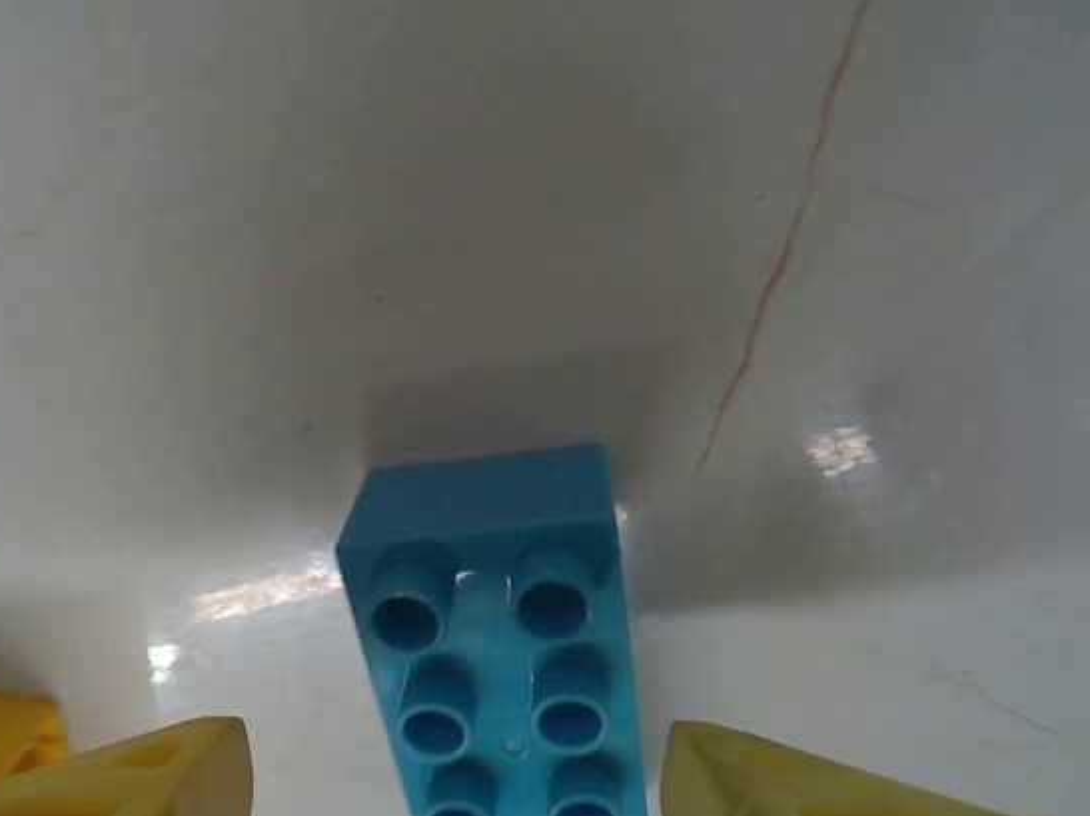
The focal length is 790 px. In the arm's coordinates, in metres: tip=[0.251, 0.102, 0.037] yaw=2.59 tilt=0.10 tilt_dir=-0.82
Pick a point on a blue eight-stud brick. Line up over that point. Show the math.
Blue eight-stud brick: pixel (492, 541)
Spot straight below the gripper: (458, 757)
Error right in the picture ≈ 0.004 m
Error up in the picture ≈ 0.028 m
Picture right, in the arm's axes = (cos(yaw), sin(yaw)) = (cos(2.59), sin(2.59)) = (-0.852, 0.524)
Picture up, in the arm's axes = (-sin(yaw), cos(yaw)) = (-0.524, -0.852)
Move = error right × picture right + error up × picture up = 0.004 × (-0.852, 0.524) + 0.028 × (-0.524, -0.852) = (-0.018, -0.022) m
Target = tip + move = (0.251, 0.102) + (-0.018, -0.022) = (0.233, 0.080) m
Length of the move = √((-0.018)² + (-0.022)²) = 0.028 m
Lined up before moving (within 0.02 m)? 0.028 ≥ 0.02, so no
